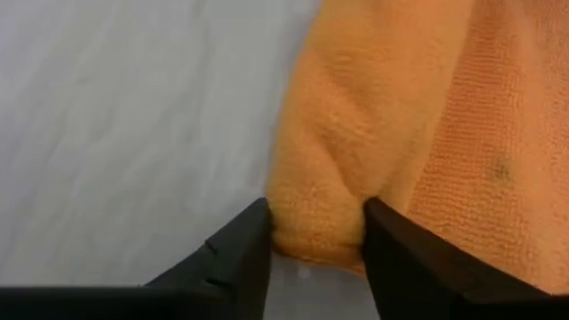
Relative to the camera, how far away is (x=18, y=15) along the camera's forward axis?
121 millimetres

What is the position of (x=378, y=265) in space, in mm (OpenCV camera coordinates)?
(23, 26, 92)

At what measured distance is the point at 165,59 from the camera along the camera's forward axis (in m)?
0.12

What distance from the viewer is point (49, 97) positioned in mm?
116

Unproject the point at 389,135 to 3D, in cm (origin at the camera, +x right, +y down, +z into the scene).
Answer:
(3.1, -0.7, 10.8)

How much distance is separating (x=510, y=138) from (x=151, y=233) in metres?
0.12

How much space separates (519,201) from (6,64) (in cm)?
17.2

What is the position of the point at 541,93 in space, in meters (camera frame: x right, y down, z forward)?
(0.092, -0.024, 0.129)

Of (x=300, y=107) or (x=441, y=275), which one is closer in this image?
(x=441, y=275)

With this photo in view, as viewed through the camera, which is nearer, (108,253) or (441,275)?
(441,275)

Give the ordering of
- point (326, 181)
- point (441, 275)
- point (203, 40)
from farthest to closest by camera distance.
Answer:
point (203, 40)
point (326, 181)
point (441, 275)

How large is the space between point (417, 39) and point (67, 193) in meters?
0.12

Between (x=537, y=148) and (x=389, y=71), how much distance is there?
6.1 centimetres

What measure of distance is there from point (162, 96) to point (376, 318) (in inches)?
3.81

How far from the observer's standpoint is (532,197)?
4.63 inches

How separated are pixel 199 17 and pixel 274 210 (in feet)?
0.25

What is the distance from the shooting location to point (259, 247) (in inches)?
3.12

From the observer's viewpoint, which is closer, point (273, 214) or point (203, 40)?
point (273, 214)

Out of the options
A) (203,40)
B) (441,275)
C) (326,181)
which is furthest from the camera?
(203,40)

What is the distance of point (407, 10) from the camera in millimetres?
112

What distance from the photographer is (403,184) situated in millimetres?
111

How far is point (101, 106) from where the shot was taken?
0.12 m

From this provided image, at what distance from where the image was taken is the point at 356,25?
110 millimetres
